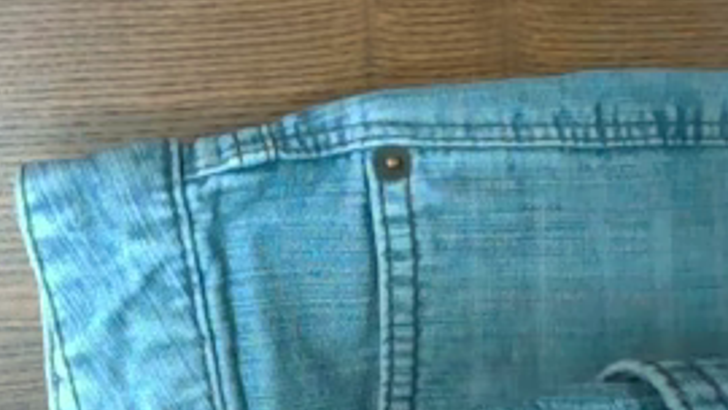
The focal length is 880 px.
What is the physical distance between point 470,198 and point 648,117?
0.169 ft

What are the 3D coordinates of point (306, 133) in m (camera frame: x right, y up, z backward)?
(-0.015, 0.018, -0.229)

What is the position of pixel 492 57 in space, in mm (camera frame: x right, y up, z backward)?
(34, 38, -235)

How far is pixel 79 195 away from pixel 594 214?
13.4 centimetres

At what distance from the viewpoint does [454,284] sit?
0.735 ft

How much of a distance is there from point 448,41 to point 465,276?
62 mm

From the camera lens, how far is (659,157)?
0.23 meters

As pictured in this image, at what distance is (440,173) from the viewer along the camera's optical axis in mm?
224

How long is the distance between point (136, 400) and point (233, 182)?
60 millimetres

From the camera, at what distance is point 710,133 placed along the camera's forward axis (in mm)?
229

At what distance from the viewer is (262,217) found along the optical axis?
223mm

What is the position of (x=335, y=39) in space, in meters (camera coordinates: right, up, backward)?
(-0.007, 0.042, -0.234)

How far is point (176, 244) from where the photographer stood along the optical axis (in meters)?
0.22

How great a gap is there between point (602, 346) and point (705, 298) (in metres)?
0.03

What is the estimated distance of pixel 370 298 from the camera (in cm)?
22.3

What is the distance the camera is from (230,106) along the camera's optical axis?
9.19 inches

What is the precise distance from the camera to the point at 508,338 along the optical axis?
225 millimetres

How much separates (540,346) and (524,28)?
84mm
